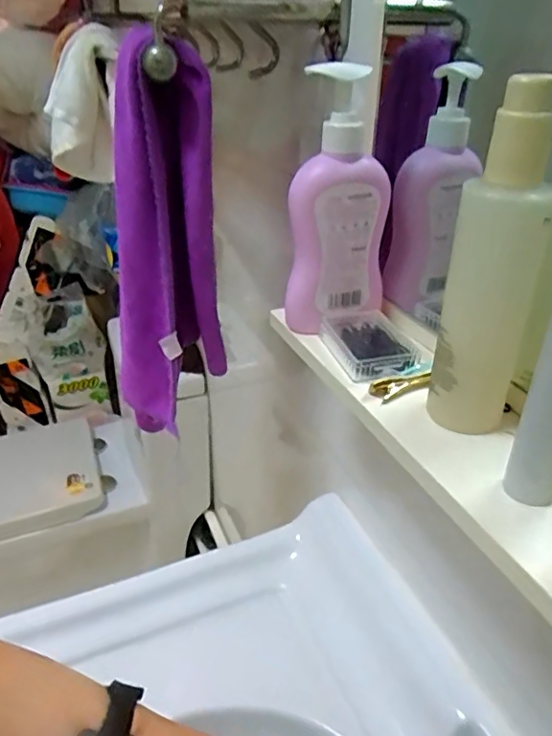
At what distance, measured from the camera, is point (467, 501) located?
0.308 metres

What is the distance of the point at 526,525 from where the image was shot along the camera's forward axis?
29.0 centimetres

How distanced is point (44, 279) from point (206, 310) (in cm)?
165.7

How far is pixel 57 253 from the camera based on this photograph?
2.055m

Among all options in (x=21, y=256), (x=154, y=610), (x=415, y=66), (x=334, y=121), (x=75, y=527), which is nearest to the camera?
(x=334, y=121)

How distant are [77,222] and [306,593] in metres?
1.668

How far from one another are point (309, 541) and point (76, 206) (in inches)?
64.29

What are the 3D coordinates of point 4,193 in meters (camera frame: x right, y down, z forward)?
(-0.986, -0.635, 2.052)

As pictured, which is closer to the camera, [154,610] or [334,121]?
[334,121]

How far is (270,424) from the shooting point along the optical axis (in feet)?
4.514

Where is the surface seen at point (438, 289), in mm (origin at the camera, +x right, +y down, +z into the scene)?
(145, -70, 505)

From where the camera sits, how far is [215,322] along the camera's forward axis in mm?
615

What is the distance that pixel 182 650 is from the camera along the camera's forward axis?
0.593 metres

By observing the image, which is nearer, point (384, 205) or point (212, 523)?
point (384, 205)

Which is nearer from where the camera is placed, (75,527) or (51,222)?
(75,527)

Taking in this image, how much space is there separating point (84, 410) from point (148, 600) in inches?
58.98

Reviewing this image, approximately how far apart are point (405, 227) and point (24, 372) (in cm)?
184.9

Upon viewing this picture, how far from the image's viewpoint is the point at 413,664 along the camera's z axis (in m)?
0.528

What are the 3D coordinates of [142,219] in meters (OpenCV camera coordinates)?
(-0.129, -0.143, 0.545)

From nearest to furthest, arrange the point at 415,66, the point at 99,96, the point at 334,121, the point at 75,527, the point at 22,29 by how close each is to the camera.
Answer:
the point at 334,121
the point at 415,66
the point at 99,96
the point at 75,527
the point at 22,29

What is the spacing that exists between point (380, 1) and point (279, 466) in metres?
1.100

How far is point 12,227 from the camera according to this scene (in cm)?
205.7

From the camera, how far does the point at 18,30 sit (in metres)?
1.698
